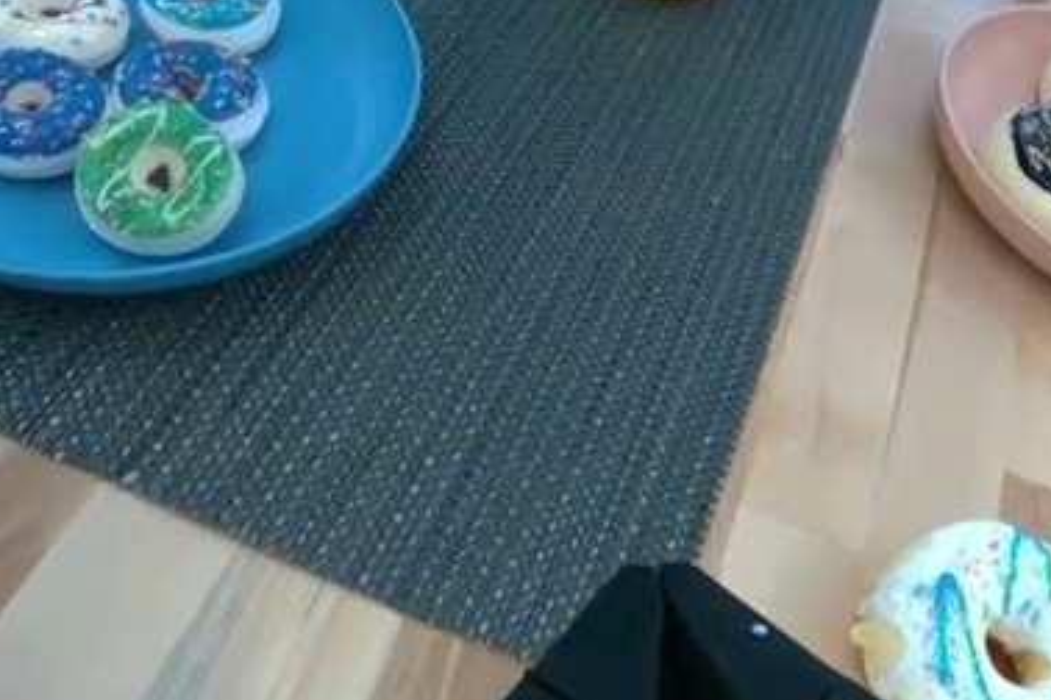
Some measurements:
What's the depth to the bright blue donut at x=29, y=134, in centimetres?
27 cm, roughly.

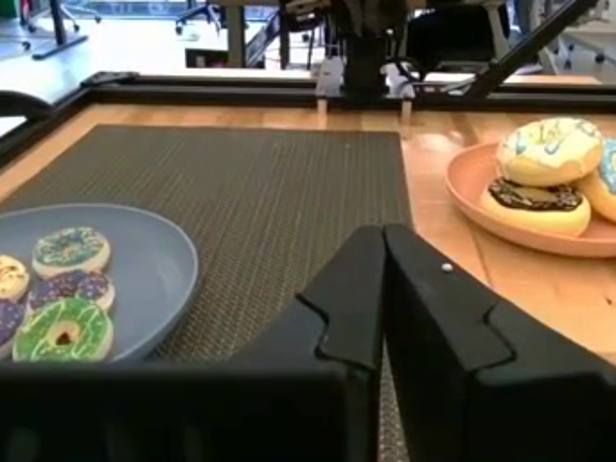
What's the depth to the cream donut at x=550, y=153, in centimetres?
44 cm, roughly.

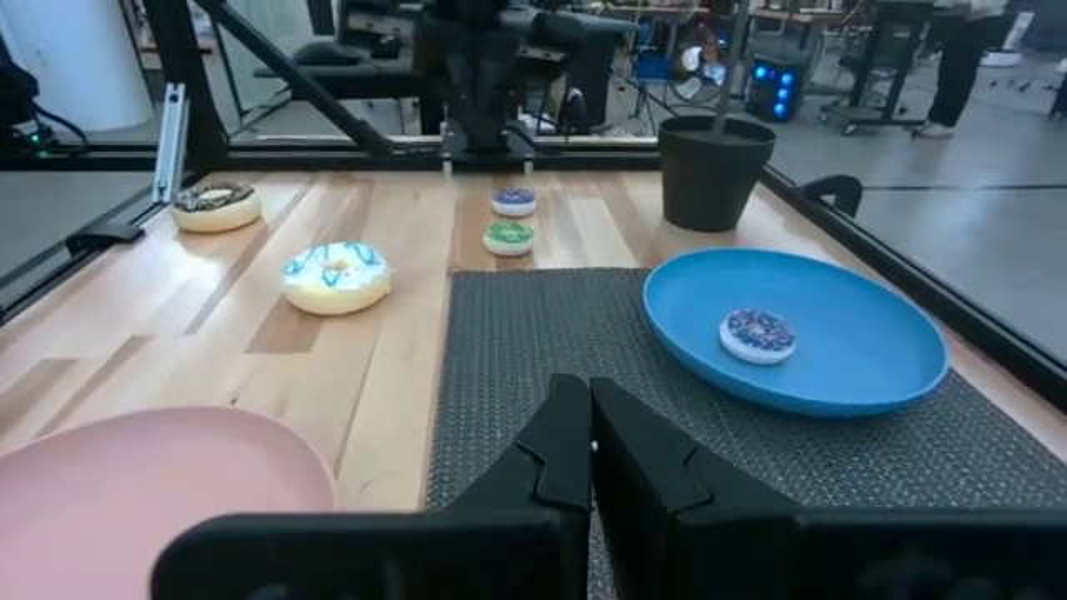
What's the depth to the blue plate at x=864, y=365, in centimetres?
37 cm, roughly.

